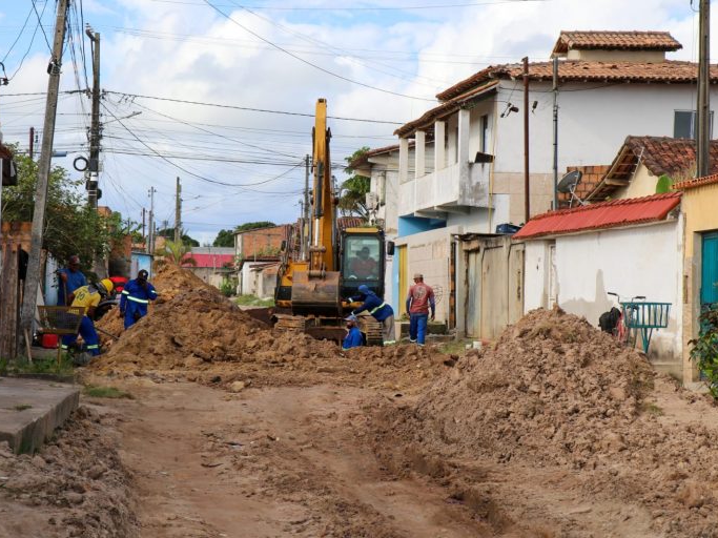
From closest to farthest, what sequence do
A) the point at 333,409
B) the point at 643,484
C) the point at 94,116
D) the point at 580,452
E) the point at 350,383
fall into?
the point at 643,484
the point at 580,452
the point at 333,409
the point at 350,383
the point at 94,116

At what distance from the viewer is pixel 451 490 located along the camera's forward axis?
982 centimetres

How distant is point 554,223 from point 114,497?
17044 millimetres

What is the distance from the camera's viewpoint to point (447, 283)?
33.4 m

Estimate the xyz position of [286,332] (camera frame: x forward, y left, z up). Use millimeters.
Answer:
(21563, 1424, -1248)

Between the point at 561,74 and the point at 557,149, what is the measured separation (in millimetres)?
2483

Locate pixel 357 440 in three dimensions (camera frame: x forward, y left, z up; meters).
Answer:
(12.45, 0.01, -1.95)

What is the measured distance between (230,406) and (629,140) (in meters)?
15.0

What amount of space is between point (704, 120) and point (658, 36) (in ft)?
67.3

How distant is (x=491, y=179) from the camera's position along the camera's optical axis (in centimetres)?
3459

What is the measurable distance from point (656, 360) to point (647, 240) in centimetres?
210

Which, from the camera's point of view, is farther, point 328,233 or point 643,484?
point 328,233

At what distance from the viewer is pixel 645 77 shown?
33527mm

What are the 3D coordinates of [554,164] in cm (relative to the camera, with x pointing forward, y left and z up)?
(3168, -564, 302)

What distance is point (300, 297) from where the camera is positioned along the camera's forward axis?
2344cm

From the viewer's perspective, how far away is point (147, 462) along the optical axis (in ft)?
34.0

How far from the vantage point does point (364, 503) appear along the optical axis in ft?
30.1

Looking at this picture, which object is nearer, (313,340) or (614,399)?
(614,399)

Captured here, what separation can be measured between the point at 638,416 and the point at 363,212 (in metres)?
52.2

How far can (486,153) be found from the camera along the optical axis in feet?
115

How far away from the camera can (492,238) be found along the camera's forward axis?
28733 millimetres

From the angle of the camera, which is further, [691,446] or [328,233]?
[328,233]

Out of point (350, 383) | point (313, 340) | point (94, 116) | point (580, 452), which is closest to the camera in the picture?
point (580, 452)
